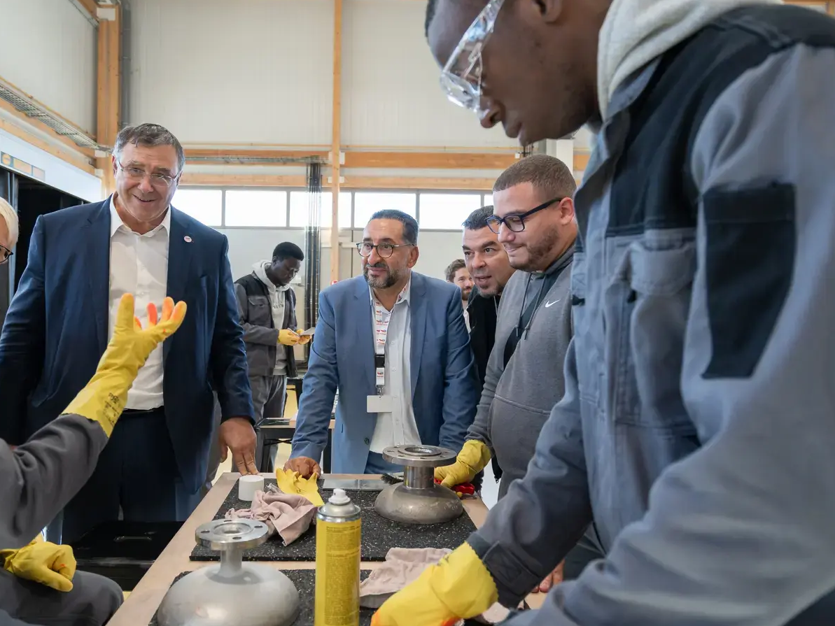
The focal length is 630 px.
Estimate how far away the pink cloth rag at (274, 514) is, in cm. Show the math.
Edge pixels: (229, 509), (295, 539)
Physical size ~ 17.7 cm
Size in pixels = sqrt((295 - 229)**2 + (539 - 509)**2) = 72 px
Depth = focal length * physical size / size in pixels = 630 * 17.7 / 72 = 154.9 cm
